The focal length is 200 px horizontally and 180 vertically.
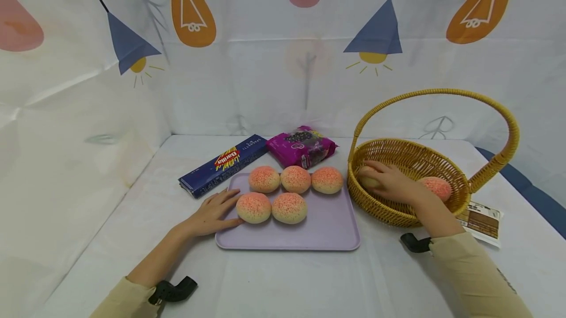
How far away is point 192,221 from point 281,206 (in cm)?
18.2

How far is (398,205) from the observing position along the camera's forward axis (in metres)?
0.473

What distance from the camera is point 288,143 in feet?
1.856

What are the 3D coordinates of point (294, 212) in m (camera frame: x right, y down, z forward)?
(0.022, 0.119, 0.409)

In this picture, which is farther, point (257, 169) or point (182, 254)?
point (257, 169)

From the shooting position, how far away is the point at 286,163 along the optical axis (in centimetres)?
54.6

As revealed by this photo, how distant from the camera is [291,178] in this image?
0.468 metres

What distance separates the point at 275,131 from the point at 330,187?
30.0cm

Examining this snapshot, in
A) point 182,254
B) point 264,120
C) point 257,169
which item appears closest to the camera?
point 182,254

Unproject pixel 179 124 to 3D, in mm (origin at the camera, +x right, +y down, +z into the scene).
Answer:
(-344, -132, 669)

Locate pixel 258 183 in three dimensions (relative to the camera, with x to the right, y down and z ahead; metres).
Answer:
(-0.058, 0.060, 0.474)

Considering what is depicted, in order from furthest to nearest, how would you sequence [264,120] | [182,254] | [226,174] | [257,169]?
1. [264,120]
2. [226,174]
3. [257,169]
4. [182,254]

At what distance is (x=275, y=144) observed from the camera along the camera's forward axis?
57.3cm

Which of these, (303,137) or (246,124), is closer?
(303,137)

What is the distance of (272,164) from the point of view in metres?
0.594

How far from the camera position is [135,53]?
0.473 metres

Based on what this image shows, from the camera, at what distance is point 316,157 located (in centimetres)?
56.5

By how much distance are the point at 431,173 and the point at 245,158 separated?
0.497 meters

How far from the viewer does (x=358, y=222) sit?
0.453m

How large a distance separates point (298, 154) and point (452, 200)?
36.3 centimetres

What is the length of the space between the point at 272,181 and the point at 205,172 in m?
0.187

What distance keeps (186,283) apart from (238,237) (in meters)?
0.121
